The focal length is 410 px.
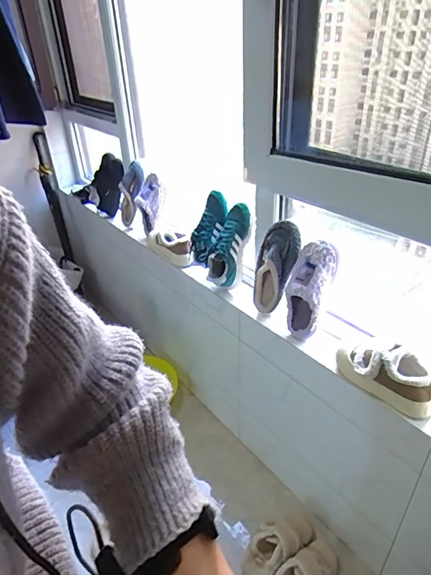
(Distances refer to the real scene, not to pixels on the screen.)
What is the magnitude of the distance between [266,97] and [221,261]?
0.49 m

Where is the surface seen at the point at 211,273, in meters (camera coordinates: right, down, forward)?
(-0.014, -0.044, 1.288)

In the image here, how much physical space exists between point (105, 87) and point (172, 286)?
0.95m

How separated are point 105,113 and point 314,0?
3.707ft

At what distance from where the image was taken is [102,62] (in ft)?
5.57

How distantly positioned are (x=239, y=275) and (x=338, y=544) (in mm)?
847

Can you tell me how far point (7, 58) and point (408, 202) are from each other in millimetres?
1094

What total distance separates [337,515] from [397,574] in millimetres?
193

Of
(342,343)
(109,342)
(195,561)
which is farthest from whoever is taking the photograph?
(342,343)

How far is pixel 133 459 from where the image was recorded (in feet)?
0.99

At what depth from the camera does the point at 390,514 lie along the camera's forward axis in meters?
1.04

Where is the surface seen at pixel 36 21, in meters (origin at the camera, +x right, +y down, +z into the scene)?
(-0.770, -1.140, 1.762)

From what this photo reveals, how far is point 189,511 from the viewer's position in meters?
0.29

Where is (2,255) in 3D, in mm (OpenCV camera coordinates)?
(-115, -17, 221)

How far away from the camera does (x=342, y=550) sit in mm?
1190

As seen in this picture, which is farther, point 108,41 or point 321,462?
point 108,41

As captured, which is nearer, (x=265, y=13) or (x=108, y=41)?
(x=265, y=13)

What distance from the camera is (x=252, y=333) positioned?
1227mm

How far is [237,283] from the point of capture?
1.28 meters

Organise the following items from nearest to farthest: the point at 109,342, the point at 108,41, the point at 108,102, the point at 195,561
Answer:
the point at 195,561
the point at 109,342
the point at 108,41
the point at 108,102

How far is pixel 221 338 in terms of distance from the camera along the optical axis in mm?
1384

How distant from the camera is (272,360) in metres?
1.19

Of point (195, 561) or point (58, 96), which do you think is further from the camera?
point (58, 96)
